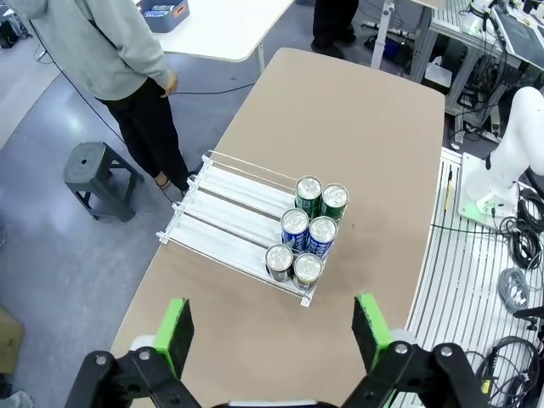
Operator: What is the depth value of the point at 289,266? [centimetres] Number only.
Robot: 54.9
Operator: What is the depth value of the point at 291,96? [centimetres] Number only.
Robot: 88.3
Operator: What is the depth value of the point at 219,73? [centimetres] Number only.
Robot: 223.3
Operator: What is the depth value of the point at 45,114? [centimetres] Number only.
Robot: 223.9
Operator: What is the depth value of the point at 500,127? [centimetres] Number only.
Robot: 182.1
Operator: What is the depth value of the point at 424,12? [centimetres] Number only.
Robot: 165.6
